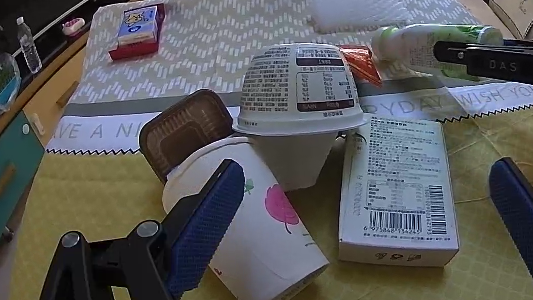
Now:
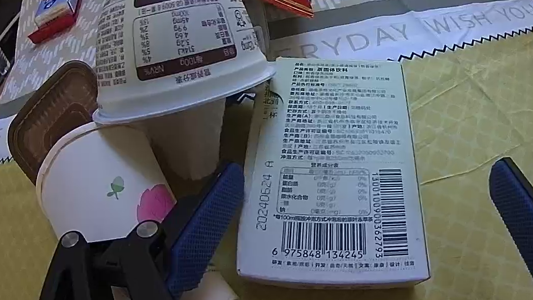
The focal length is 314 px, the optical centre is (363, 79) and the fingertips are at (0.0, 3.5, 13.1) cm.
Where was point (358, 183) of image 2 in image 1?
[416, 192]
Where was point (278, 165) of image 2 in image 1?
[366, 178]
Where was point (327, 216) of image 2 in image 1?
[398, 209]
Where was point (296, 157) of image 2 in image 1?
[377, 174]
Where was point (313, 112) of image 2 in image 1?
[386, 149]
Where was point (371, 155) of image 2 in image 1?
[423, 176]
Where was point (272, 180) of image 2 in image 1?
[362, 187]
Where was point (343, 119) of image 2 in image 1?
[405, 154]
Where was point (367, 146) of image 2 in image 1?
[421, 171]
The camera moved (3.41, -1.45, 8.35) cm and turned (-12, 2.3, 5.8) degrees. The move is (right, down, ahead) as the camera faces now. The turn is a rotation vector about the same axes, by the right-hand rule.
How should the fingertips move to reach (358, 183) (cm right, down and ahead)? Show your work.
In image 1: (416, 192)
Lens distortion: small
With the camera's turn undone = (416, 192) rotated by (12, -2.3, -5.8) degrees = (408, 117)
Disparity in y = 117 - 183 = -66 px
Pixels from centre = 117 - 79 = 38 px
Depth = (focal length × move down - pixels from centre × move ahead) / disparity = (314 × (-1.45) - 38 × 8.35) / (-66) = (-455.3 - 317.3) / (-66) = -772.6 / (-66) = 11.7 cm
Right of the camera = (x - centre x) × depth / focal length = (358 - 363) × 11.7 / 314 = -0.2 cm
Down from the camera = (y - centre y) × depth / focal length = (183 - 79) × 11.7 / 314 = 3.9 cm
Offset = (right, down, depth) - fingertips = (-0.2, 3.9, 11.7) - (0.0, 3.5, 13.1) = (-0.2, 0.4, -1.4) cm
Between the fingers? yes
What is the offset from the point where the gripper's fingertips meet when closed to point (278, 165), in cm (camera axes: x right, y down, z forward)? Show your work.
In image 1: (366, 178)
Lens distortion: small
With the camera's turn undone = (366, 178) rotated by (12, -2.3, -5.8) degrees = (360, 109)
Disparity in x = 360 - 278 = 82 px
Pixels from centre = 360 - 363 = -3 px
Depth = (focal length × move right - pixels from centre × move ahead) / disparity = (314 × 3.41 - (-3) × 8.35) / 82 = (1070.74 - (-25.05)) / 82 = 1095.79 / 82 = 13.4 cm
Right of the camera ≈ -3.8 cm
Down from the camera ≈ 3.9 cm
Offset = (right, down, depth) - fingertips = (-3.8, 3.9, 13.4) - (0.0, 3.5, 13.1) = (-3.8, 0.4, 0.3) cm
Between the fingers? maybe
